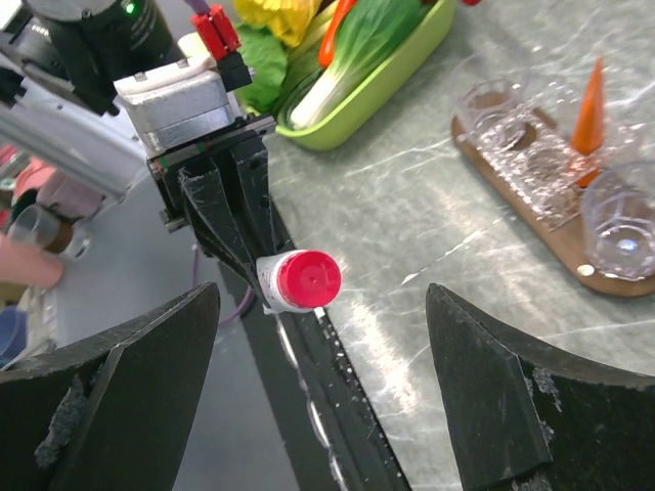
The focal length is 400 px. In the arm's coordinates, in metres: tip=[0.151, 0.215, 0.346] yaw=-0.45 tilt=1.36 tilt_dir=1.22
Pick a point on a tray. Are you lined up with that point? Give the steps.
Tray: pixel (565, 240)
Where the gripper would land if lowered vertically: (470, 391)
Gap right in the picture ~ 0.119 m
Gap up in the picture ~ 0.137 m
Picture right, in the arm's axes = (cos(yaw), sin(yaw)) = (cos(-0.45), sin(-0.45)) = (0.900, -0.435)
Picture up, in the arm's axes = (-sin(yaw), cos(yaw)) = (0.435, 0.900)
Move = gap right * picture right + gap up * picture up = 0.119 * (0.900, -0.435) + 0.137 * (0.435, 0.900) = (0.167, 0.072) m
New position = tip + move = (0.151, 0.215) + (0.167, 0.072) = (0.318, 0.287) m
Distance to move = sqrt(0.167**2 + 0.072**2) = 0.182 m
Lined up (within 0.02 m)? 0.182 >= 0.02, so no
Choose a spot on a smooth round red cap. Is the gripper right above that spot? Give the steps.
Smooth round red cap: pixel (310, 275)
Where the gripper would land if lowered vertically: (470, 391)
Gap right in the picture ~ -0.019 m
Gap up in the picture ~ 0.019 m
Picture right, in the arm's axes = (cos(yaw), sin(yaw)) = (cos(-0.45), sin(-0.45)) = (0.900, -0.435)
Picture up, in the arm's axes = (-sin(yaw), cos(yaw)) = (0.435, 0.900)
Move = gap right * picture right + gap up * picture up = -0.019 * (0.900, -0.435) + 0.019 * (0.435, 0.900) = (-0.009, 0.025) m
New position = tip + move = (0.151, 0.215) + (-0.009, 0.025) = (0.142, 0.240) m
Distance to move = sqrt((-0.009)**2 + 0.025**2) = 0.027 m
Lined up (within 0.02 m)? 0.027 >= 0.02, so no
